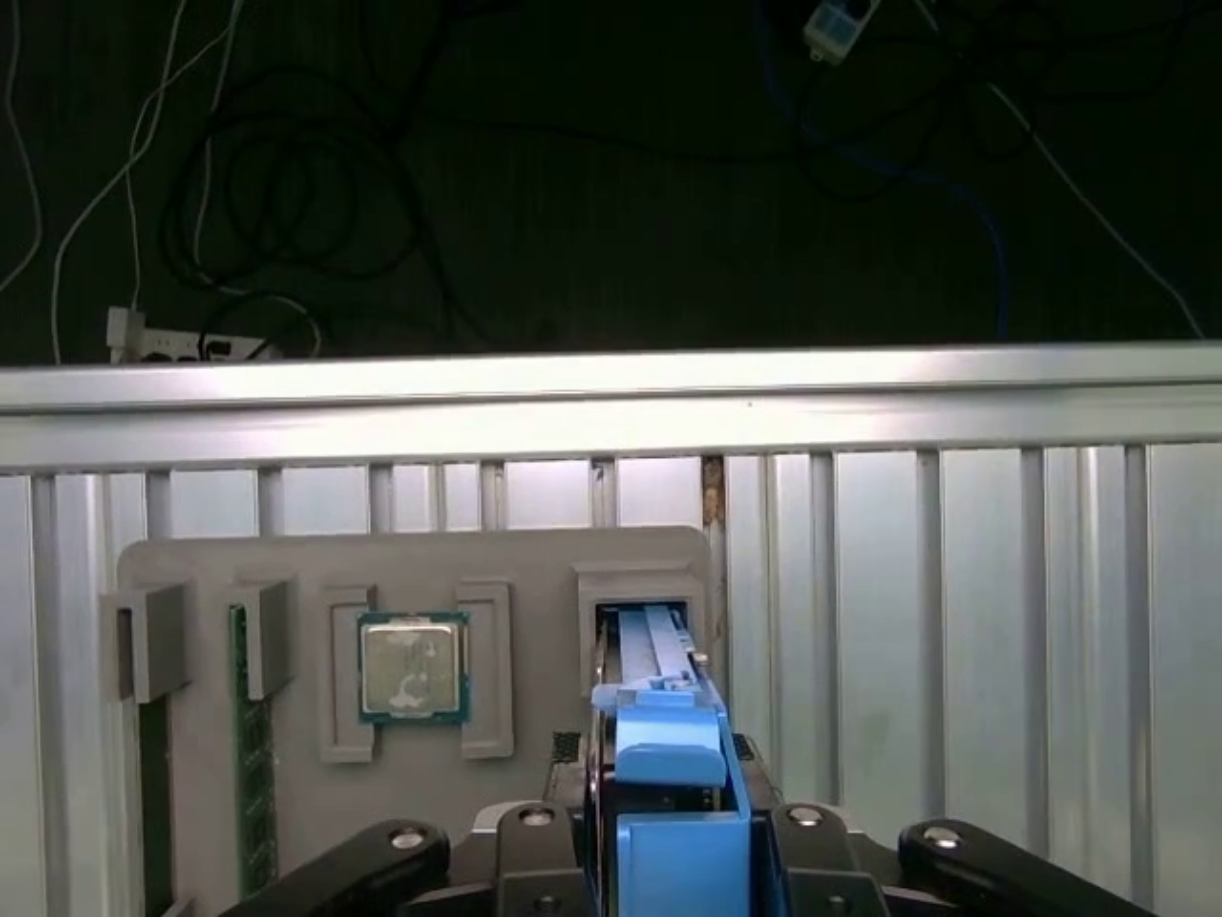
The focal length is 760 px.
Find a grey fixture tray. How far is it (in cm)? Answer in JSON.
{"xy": [535, 572], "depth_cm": 26.6}
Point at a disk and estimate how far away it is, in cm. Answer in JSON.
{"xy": [663, 736], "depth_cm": 12.4}
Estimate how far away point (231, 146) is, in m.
1.089
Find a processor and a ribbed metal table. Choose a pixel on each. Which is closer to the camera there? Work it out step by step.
Processor: pixel (411, 667), depth: about 25.4 cm
Ribbed metal table: pixel (957, 612), depth: about 28.0 cm
Depths: 25.4 < 28.0
Answer: processor
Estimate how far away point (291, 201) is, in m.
1.091
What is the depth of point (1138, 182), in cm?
112.8
